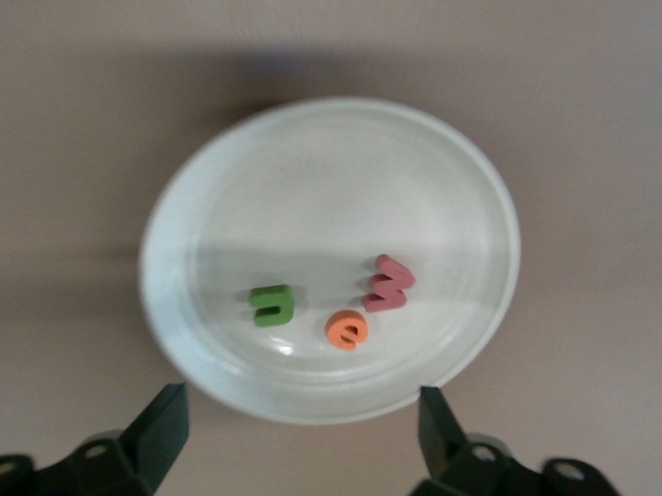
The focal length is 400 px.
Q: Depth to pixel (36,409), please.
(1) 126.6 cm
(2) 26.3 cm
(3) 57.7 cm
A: 2
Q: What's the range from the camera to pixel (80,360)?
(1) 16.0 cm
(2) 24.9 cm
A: 2
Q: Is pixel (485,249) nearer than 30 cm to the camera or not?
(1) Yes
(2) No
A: 1
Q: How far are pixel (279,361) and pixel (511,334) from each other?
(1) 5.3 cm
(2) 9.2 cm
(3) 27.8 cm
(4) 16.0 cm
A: 4
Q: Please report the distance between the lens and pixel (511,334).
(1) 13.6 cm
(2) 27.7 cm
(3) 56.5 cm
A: 2
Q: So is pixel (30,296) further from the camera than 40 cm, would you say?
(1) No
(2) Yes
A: 1
